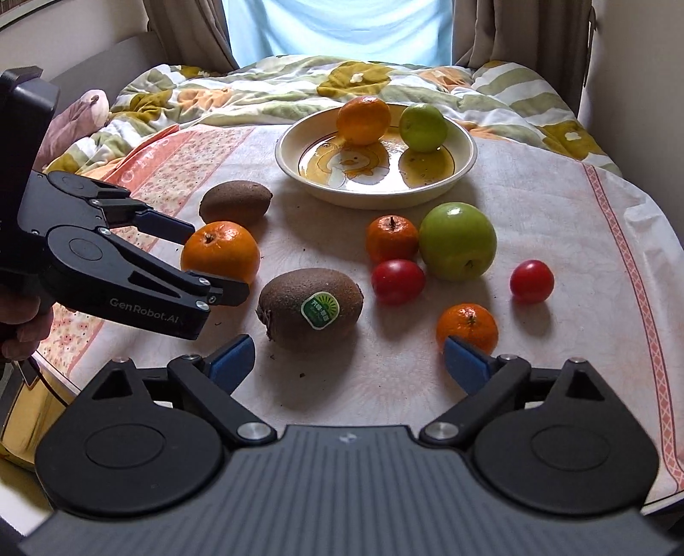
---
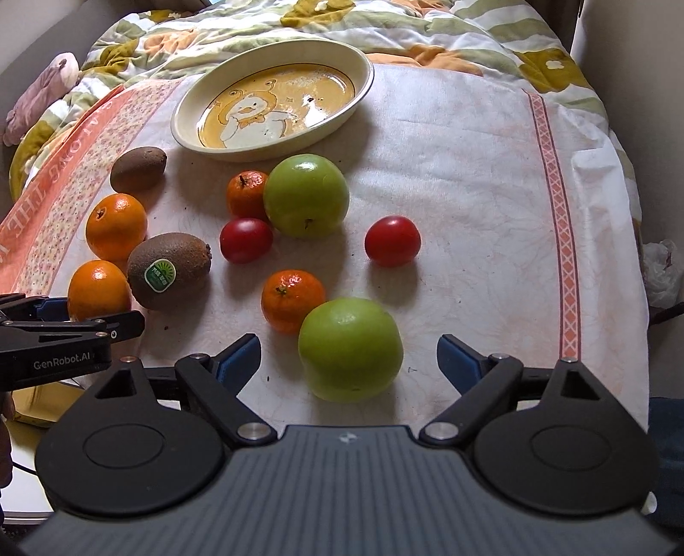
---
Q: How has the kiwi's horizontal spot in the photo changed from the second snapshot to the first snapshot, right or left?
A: right
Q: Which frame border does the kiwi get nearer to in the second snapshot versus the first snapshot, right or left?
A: left
